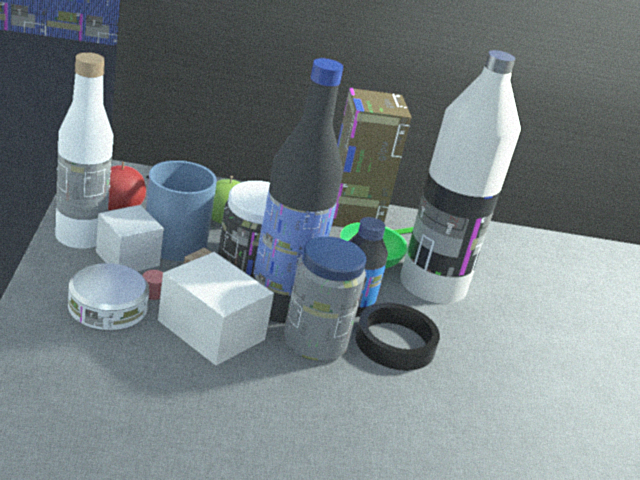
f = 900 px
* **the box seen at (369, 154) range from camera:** 118.5 cm.
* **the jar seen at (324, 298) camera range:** 93.6 cm.
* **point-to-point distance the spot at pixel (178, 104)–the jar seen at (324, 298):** 78.0 cm.
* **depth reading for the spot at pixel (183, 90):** 159.4 cm.
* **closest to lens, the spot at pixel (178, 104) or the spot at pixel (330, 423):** The spot at pixel (330, 423).
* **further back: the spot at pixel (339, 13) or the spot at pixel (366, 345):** The spot at pixel (339, 13).
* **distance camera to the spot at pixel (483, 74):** 101.1 cm.
